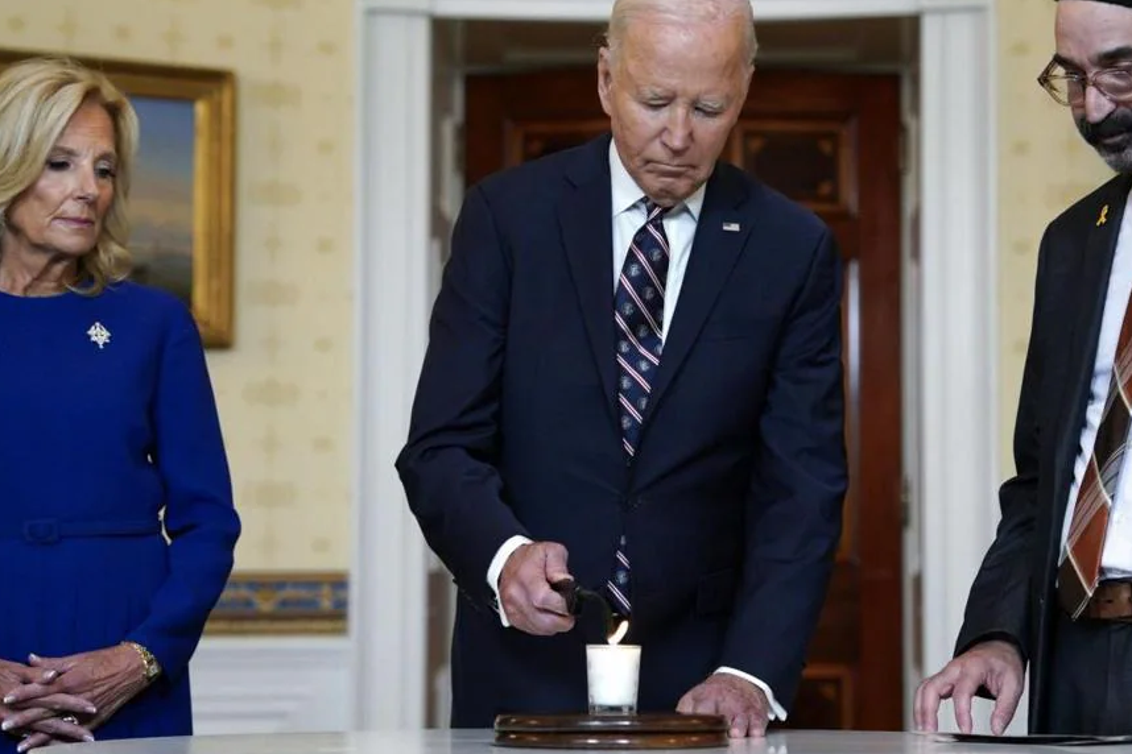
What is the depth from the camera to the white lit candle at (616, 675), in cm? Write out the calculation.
Opposite edges: (613, 644), (613, 714)
Real size across the line of sight ≈ 9.1 cm
Size in the image = 714 − 644 = 70 px
Focal length ≈ 2180 px
Distance = focal length × real size ÷ size in the image = 2180 × 9.1 ÷ 70 = 283.4 cm
